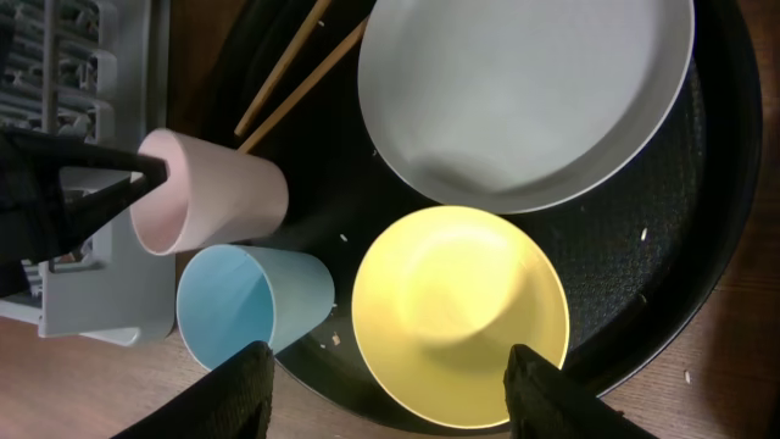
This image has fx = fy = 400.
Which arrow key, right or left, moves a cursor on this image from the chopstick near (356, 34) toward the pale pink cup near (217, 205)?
Left.
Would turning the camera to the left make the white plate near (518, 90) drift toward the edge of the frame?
Yes.
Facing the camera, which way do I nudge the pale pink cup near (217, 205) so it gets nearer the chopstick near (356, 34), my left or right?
Left.
